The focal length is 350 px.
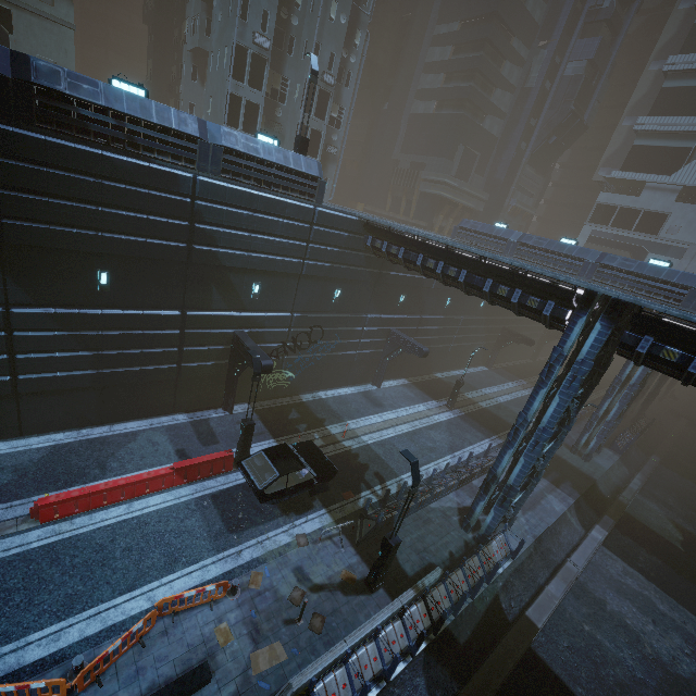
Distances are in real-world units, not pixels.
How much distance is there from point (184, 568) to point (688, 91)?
62.6m

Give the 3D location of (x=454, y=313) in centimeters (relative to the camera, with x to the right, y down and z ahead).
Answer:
(950, -307, 3119)

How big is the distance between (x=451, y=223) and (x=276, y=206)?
123ft

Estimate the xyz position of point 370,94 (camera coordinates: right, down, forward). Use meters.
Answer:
(2.93, -33.36, 45.72)

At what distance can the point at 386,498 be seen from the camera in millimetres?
16094

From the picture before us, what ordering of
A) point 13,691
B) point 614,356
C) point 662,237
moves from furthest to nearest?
point 614,356, point 662,237, point 13,691

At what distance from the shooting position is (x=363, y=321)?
2420cm

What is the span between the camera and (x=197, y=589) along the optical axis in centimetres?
1045

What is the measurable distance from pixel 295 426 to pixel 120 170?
14.5 meters

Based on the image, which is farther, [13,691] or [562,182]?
[562,182]

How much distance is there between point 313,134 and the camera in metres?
30.6

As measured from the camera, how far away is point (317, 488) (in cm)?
1477

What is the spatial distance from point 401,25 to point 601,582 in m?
58.2

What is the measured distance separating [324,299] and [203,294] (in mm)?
7239

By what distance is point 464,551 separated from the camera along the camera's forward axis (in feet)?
50.8

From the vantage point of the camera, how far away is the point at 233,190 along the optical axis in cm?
1534

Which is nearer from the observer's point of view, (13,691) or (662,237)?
(13,691)

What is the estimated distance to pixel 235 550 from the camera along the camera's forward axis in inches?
505

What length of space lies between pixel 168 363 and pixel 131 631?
10987mm

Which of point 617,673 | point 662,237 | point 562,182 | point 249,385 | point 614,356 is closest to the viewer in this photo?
point 617,673

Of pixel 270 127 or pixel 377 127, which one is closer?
pixel 270 127

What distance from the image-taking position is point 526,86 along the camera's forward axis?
43719 mm

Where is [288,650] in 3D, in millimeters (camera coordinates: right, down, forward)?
(-1786, 9125, 10484)
